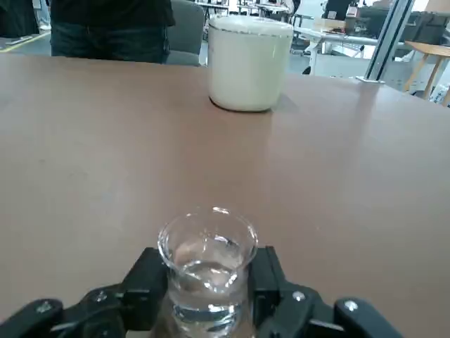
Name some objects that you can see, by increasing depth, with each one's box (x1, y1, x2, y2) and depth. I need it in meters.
metal post: [358, 0, 415, 82], 0.698 m
gray chair: [167, 0, 205, 66], 1.446 m
wooden stool: [404, 42, 450, 107], 1.999 m

